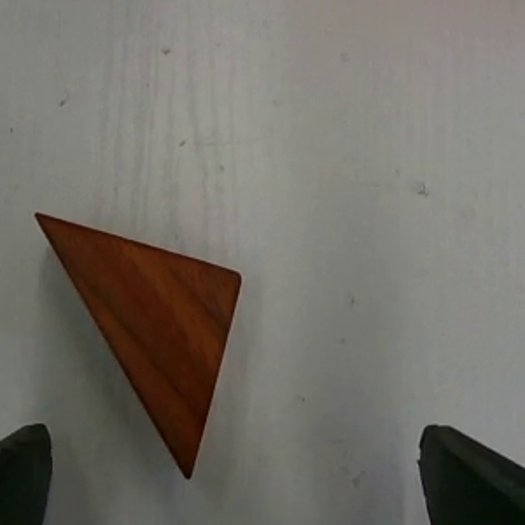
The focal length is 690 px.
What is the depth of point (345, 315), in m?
0.172
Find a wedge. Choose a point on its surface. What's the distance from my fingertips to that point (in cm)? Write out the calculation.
Where the fingertips would meet: at (242, 424), depth ≈ 14.9 cm
Wedge: at (147, 321), depth ≈ 13.5 cm
Ahead = object depth − fingertip depth = 13.5 − 14.9 = -1.4 cm
Right of the fingertips ≈ -1.8 cm
Down from the fingertips ≈ -2.2 cm
Straight-line distance = √(ahead² + right² + down²) = √((-1.4)² + (-1.8)² + (-2.2)²) = 3.2 cm
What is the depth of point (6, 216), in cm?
15.9
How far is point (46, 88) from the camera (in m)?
0.162
